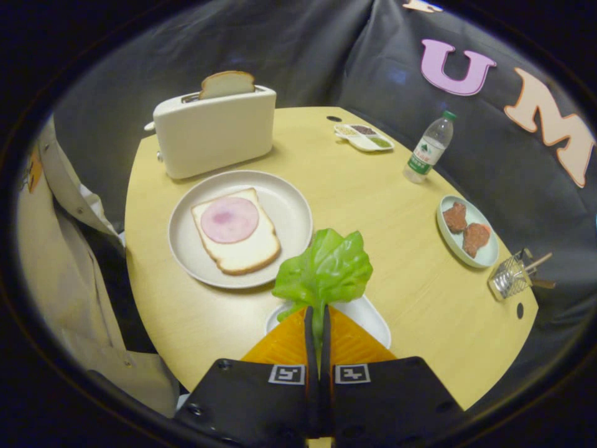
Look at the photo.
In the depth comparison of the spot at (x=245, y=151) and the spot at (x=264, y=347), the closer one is the spot at (x=264, y=347).
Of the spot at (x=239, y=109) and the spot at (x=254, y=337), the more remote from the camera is the spot at (x=239, y=109).
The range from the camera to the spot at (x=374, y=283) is 26.1cm.
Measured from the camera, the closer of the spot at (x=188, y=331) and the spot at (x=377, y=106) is the spot at (x=188, y=331).
